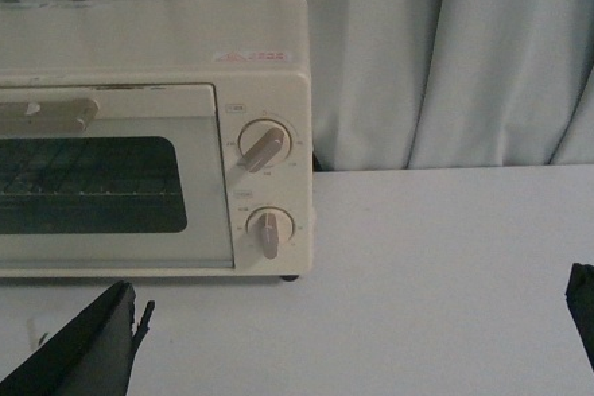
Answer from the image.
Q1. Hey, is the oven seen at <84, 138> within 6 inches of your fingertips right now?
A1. No.

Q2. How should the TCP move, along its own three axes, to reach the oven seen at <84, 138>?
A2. Left by 6.0 inches; down by 4.0 inches; forward by 10.3 inches.

